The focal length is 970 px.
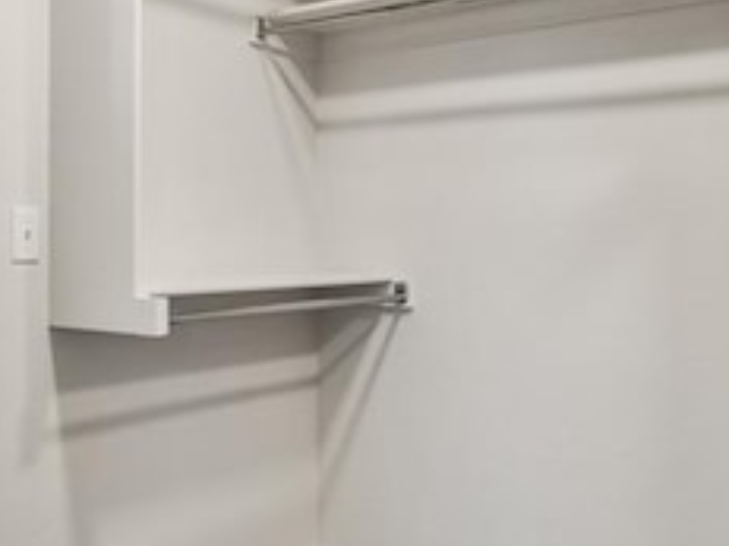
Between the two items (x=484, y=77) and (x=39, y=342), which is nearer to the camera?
(x=39, y=342)

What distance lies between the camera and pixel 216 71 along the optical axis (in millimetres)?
2579

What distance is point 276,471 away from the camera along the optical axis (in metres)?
2.86

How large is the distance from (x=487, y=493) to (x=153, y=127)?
52.5 inches

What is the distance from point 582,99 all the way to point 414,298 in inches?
28.2

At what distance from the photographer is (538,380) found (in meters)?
2.64

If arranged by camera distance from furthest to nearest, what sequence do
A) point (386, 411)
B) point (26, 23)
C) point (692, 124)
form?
point (386, 411) → point (692, 124) → point (26, 23)

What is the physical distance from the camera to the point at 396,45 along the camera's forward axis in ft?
9.16

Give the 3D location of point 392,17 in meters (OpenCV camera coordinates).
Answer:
(0.07, -0.73, 2.73)

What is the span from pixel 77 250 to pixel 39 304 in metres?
0.16

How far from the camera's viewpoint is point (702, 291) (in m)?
2.42

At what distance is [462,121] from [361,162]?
0.34 metres

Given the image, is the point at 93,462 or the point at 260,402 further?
the point at 260,402

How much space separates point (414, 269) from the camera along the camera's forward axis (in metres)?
2.81

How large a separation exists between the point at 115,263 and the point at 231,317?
569mm

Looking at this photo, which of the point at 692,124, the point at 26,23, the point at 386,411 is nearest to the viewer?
the point at 26,23

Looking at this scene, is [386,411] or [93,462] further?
[386,411]

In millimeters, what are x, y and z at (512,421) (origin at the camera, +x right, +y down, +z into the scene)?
(377, 387, 2687)

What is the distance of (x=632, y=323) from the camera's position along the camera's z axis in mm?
2503

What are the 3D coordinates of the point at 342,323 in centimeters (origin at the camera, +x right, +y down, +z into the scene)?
(-8, 15, 297)

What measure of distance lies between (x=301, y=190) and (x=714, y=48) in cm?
117

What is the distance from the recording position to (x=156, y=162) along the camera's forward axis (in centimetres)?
242

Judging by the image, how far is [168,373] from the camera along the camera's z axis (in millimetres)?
2458
